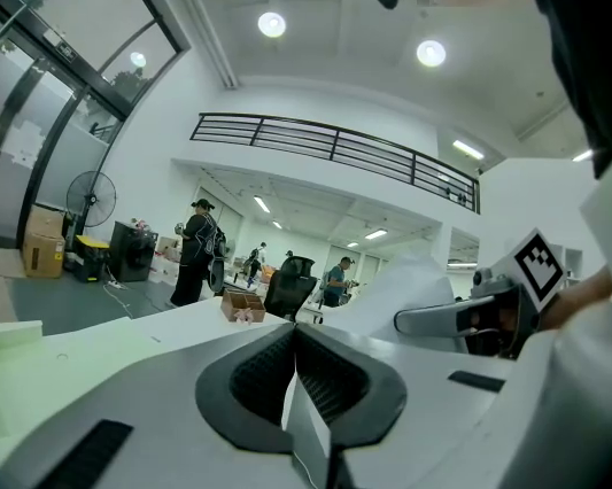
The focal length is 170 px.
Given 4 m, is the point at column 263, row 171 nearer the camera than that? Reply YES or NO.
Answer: YES.
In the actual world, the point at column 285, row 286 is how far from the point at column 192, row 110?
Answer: 4.23 m.
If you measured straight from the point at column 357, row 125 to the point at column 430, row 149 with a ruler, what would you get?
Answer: 1.65 m.
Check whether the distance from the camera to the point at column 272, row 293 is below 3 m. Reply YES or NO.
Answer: YES.
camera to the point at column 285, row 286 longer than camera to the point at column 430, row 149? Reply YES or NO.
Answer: NO.
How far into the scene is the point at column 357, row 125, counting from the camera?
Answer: 3.09 m.
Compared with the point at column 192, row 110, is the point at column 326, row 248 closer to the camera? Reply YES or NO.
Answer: NO.
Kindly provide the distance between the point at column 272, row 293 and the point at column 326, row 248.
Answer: 4.34 m.
